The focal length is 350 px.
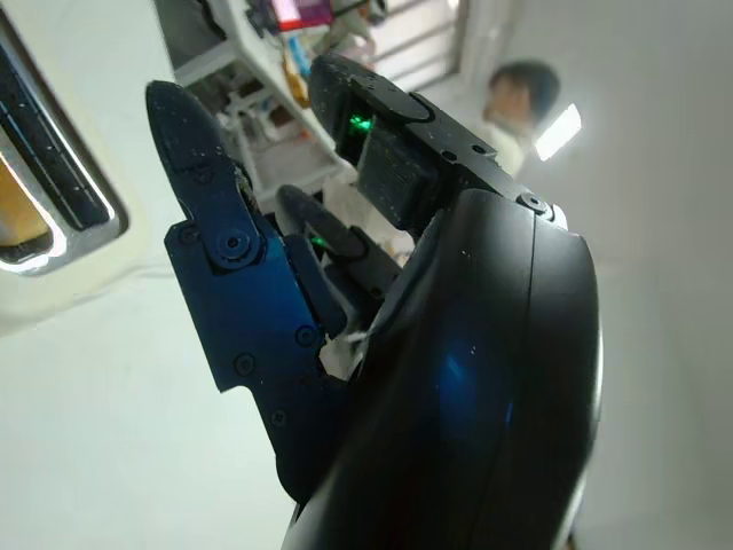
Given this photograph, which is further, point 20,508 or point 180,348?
point 180,348

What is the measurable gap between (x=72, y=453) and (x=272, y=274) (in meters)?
0.344

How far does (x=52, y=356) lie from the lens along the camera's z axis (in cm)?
29.8

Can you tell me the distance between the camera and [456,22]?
366.1cm

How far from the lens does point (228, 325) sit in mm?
72

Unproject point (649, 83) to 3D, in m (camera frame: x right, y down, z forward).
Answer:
(1.823, -1.164, 2.097)

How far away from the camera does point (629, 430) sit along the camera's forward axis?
2321mm

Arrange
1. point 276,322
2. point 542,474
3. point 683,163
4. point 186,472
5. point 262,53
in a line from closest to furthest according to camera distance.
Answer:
point 542,474
point 276,322
point 186,472
point 262,53
point 683,163

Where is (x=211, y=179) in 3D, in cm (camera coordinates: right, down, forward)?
(-3.3, -2.1, 7.9)

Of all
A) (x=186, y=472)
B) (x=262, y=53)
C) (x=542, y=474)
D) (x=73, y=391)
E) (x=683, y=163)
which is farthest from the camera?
(x=683, y=163)

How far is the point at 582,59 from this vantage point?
2605 mm

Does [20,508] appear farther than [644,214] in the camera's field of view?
No

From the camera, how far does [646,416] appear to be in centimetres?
227.1

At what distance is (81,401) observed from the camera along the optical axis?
1.015 ft

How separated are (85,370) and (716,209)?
2.594 m

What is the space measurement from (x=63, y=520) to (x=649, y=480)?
320.1cm

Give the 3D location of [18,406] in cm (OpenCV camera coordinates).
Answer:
(-26.4, 10.6, 26.2)

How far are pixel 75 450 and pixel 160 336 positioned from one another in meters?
0.149

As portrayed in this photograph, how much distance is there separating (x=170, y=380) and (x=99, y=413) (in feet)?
0.299

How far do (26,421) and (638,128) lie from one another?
2.969 metres

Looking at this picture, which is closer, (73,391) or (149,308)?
(73,391)

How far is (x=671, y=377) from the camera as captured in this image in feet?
7.234

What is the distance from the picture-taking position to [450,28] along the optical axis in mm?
3724
